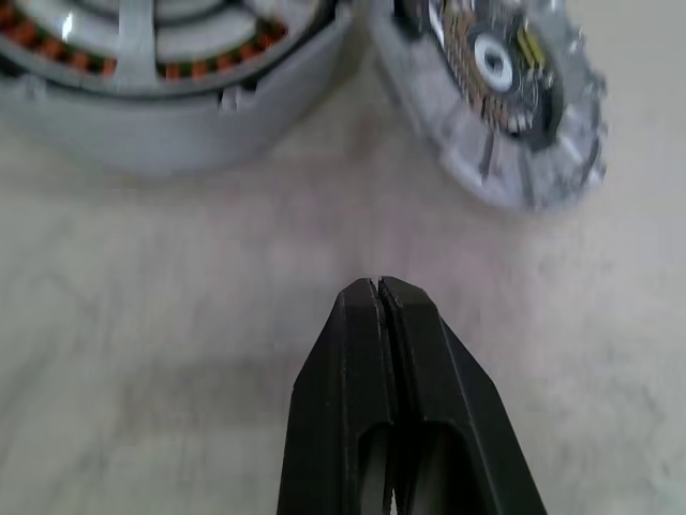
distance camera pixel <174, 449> 9 cm
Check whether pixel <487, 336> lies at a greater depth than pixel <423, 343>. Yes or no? Yes
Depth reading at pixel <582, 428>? 12 cm
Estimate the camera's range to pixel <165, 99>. 9 cm
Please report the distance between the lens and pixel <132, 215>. 10 cm
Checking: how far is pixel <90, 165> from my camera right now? 10 cm
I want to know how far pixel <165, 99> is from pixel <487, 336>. 10 cm
